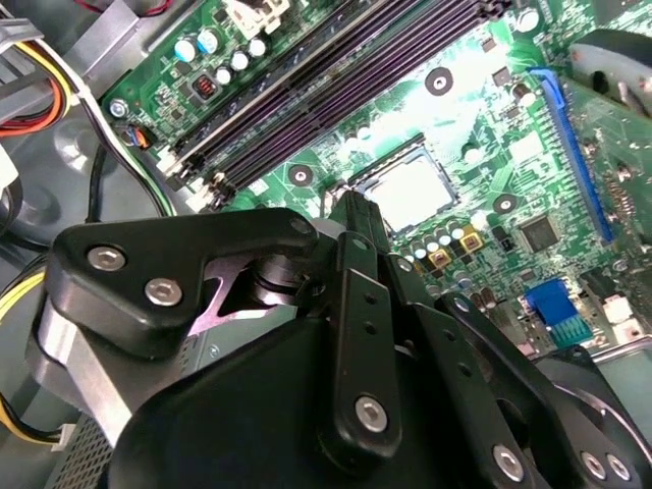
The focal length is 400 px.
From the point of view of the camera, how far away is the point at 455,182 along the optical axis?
200 millimetres

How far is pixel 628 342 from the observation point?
21.6 cm

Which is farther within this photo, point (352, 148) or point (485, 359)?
point (352, 148)

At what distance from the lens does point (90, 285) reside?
0.221 ft

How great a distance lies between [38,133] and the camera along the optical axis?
0.635 ft

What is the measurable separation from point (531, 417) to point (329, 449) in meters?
0.057

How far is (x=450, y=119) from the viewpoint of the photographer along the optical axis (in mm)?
182

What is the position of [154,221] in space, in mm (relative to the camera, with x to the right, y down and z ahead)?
(-37, -4, 88)

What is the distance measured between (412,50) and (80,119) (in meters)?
0.155

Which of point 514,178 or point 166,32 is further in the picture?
point 514,178

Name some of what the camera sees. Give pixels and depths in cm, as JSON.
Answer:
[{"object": "pale square", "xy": [412, 192], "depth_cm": 19.6}]

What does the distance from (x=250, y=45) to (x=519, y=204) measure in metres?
0.152

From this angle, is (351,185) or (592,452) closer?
(592,452)

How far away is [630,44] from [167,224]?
0.469 ft

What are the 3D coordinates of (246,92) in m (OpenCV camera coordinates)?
(-0.032, -0.061, 0.163)

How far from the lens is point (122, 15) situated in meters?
0.159

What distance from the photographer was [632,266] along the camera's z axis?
20.2cm

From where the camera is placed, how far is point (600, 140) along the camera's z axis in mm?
151
